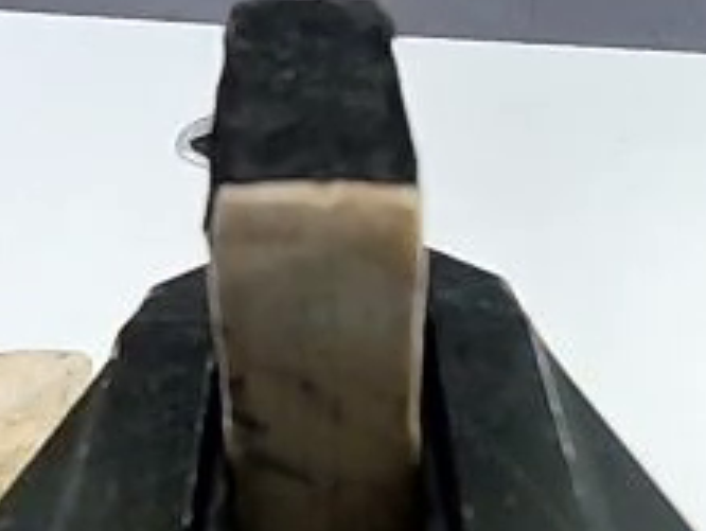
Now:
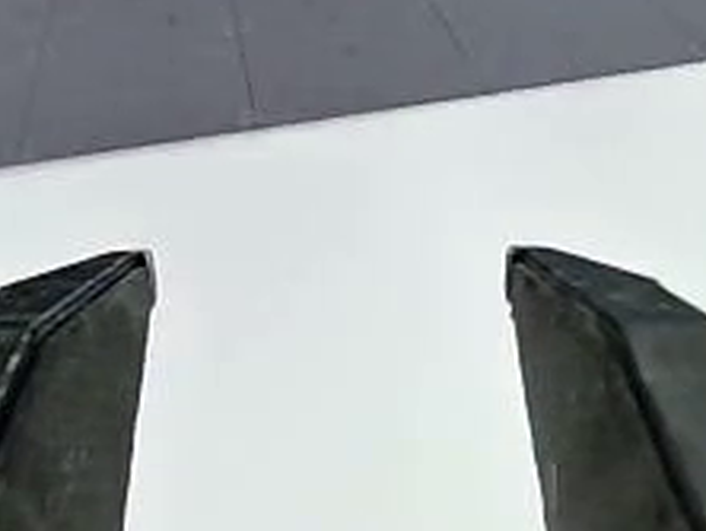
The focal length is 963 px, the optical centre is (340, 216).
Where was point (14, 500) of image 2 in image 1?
on the gripper
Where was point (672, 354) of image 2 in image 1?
on the gripper
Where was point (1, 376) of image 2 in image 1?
on the gripper
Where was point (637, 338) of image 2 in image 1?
on the gripper
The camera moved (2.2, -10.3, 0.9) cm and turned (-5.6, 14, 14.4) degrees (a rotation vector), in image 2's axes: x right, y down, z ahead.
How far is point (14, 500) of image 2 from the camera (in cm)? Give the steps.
In image 1: it moves with the camera, so can't triangulate
Estimated depth ≈ 6.5 cm
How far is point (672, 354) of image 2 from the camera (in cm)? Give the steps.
In image 1: it moves with the camera, so can't triangulate
Estimated depth ≈ 7.0 cm
